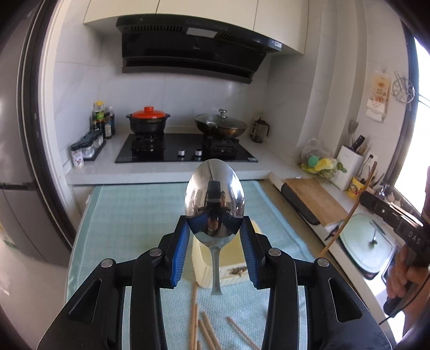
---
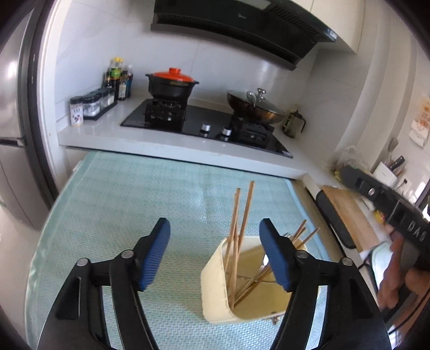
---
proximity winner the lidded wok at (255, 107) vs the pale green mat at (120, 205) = pale green mat
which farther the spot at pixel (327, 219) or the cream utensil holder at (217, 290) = spot at pixel (327, 219)
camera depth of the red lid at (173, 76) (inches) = 23
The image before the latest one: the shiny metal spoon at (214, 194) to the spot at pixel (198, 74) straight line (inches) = 42
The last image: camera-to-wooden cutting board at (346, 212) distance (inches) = 18
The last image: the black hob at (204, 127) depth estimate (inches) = 25
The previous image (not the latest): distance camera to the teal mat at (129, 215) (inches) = 20
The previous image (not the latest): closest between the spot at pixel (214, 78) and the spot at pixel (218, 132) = spot at pixel (218, 132)
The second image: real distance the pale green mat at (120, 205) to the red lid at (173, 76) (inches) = 21
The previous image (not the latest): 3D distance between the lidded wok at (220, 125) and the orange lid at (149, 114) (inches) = 15
